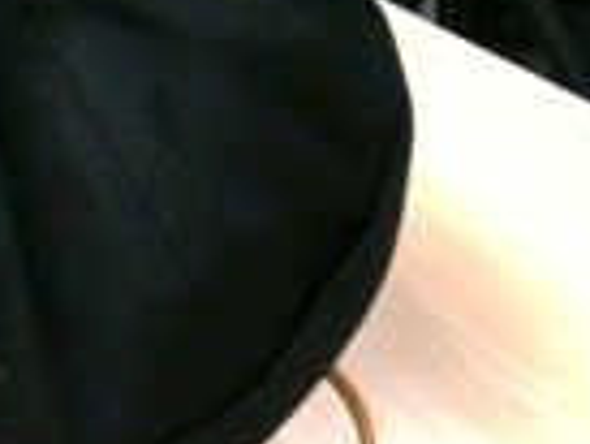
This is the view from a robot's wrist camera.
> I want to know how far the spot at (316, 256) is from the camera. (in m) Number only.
0.231
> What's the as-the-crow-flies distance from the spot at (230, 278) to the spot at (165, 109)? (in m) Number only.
0.040
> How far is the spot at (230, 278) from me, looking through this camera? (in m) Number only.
0.212
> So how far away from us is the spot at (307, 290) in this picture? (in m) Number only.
0.234
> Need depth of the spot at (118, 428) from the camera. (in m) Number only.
0.213
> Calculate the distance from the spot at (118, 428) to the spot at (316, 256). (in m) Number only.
0.064
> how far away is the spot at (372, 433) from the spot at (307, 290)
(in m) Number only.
0.175
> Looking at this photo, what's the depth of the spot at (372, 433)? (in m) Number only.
0.392
